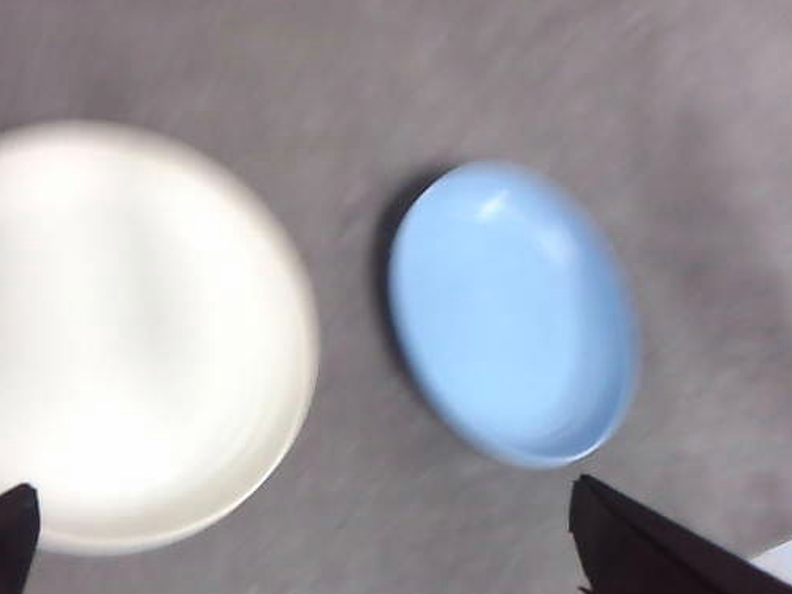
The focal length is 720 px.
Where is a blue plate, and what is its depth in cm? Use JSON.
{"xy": [512, 311], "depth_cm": 49.0}
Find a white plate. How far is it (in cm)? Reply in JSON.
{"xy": [91, 325], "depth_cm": 35.9}
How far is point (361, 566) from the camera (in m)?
0.39
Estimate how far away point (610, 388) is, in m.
0.49
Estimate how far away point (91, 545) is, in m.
0.30
